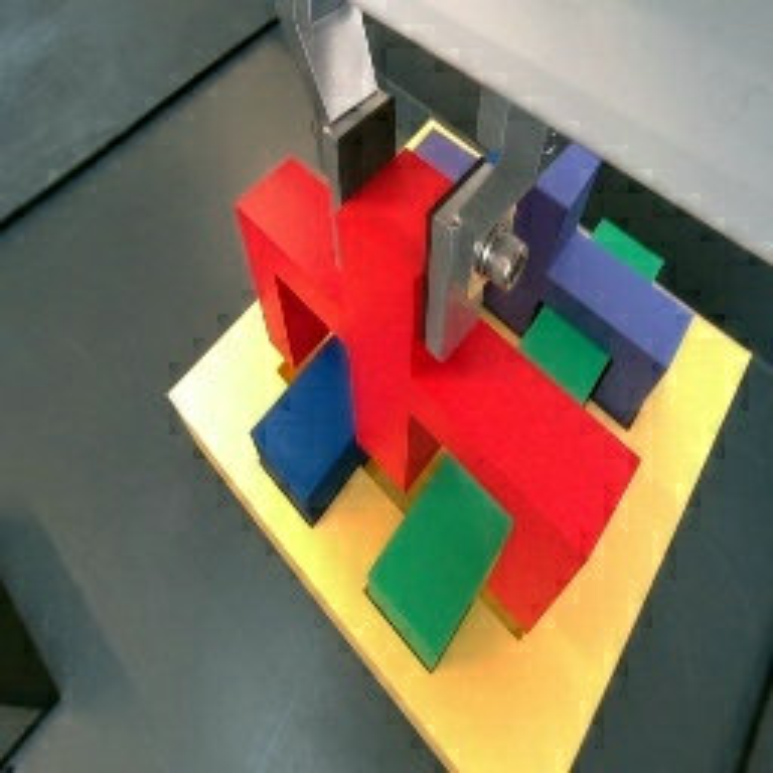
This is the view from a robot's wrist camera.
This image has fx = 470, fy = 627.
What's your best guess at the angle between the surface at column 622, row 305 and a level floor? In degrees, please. 1
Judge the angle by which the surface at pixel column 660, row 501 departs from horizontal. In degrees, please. 1
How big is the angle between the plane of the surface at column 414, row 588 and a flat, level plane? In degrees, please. 1
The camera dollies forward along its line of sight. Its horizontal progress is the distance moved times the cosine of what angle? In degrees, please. 60
